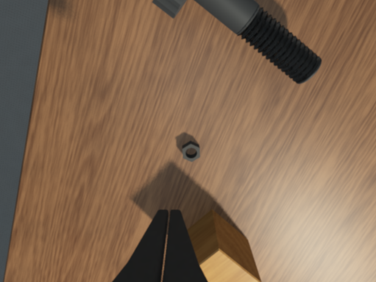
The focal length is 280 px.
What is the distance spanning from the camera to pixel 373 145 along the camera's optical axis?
21.4 centimetres

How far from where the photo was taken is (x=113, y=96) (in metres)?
0.195

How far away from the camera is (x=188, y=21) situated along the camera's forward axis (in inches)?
7.01

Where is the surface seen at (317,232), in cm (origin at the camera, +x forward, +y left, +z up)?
(24.4, -11.4, -8.1)

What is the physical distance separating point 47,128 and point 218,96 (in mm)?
125

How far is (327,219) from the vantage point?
0.239 m

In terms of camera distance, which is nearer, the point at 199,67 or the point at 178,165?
the point at 199,67

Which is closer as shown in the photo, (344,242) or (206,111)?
(206,111)

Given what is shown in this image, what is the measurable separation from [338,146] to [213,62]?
0.118 metres

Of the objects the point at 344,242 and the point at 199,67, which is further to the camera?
the point at 344,242

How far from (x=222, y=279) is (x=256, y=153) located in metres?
0.096

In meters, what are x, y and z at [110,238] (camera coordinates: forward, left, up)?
(0.241, 0.067, -0.084)

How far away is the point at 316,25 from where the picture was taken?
7.11 inches

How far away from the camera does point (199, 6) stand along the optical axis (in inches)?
6.88

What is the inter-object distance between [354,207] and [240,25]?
0.185 metres

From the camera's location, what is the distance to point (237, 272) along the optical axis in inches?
7.76

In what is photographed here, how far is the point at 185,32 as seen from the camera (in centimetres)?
18.1
